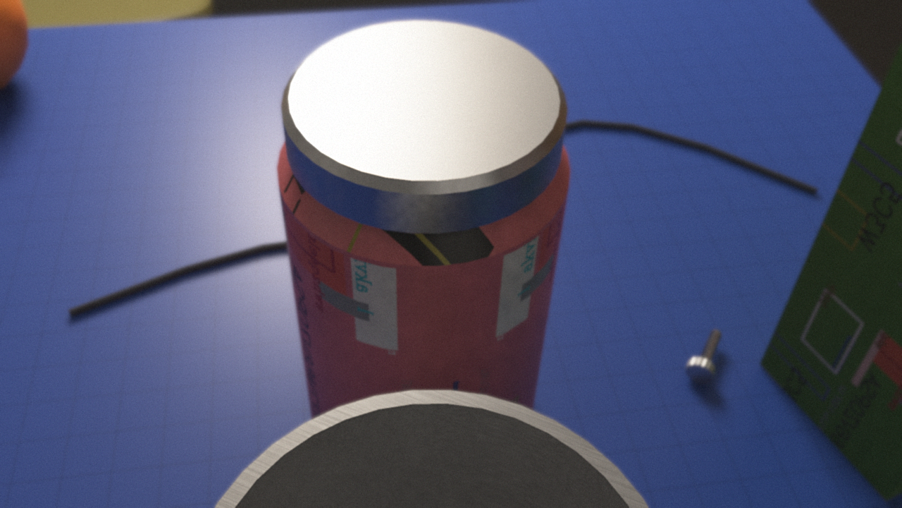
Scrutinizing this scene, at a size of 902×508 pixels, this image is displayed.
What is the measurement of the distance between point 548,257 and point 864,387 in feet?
0.388

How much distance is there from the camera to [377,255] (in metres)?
0.194

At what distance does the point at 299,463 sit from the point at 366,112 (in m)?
0.079

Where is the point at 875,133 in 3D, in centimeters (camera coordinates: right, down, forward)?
(11.1, -3.1, 23.5)

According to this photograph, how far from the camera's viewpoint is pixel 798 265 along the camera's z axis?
34.5cm

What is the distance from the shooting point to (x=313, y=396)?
0.258 metres

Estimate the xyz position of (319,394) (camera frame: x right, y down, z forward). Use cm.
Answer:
(-3.7, 3.9, 25.0)

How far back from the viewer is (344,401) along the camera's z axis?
23.9 cm

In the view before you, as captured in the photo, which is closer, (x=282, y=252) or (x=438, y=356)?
(x=438, y=356)

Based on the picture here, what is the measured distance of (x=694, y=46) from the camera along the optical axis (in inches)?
17.77

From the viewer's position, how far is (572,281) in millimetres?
335

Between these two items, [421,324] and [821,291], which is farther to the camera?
[821,291]

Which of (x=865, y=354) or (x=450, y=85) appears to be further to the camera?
(x=865, y=354)

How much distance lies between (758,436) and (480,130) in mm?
158

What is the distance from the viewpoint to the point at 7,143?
0.382m

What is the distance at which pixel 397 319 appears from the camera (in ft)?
0.678
